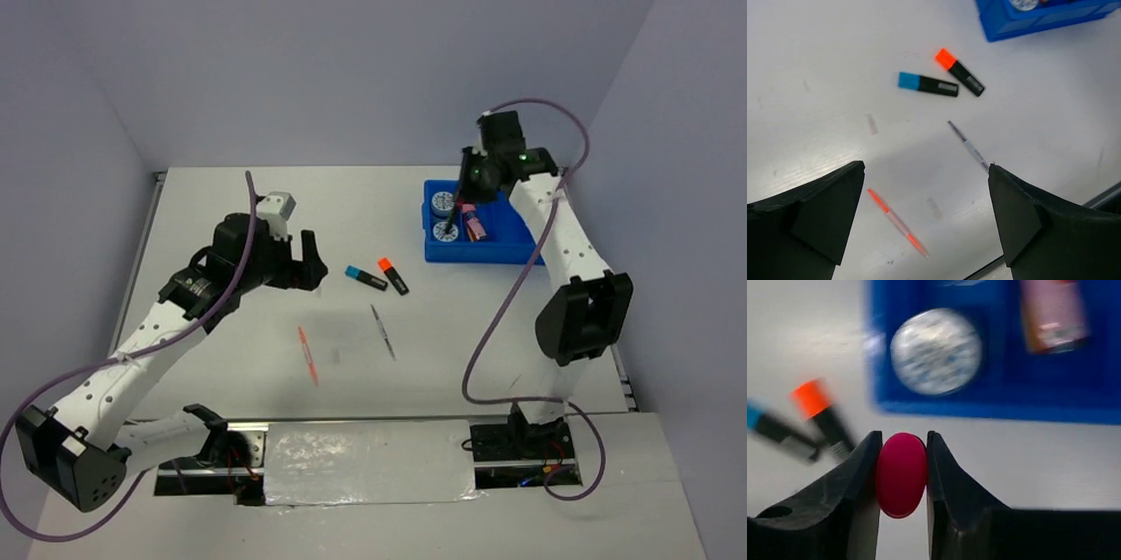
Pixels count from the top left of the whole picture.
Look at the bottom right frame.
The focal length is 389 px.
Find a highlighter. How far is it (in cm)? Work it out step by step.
Pixel: (902, 475)
Edges: (875, 475), (926, 475)
Span in the image = 926 − 875 = 51 px
Real span ≈ 1.3 cm
Distance from the camera = focal length × real span / span in the image = 389 × 1.3 / 51 = 9.9 cm
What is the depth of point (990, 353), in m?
0.344
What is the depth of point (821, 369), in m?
0.391
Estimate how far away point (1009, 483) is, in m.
0.366
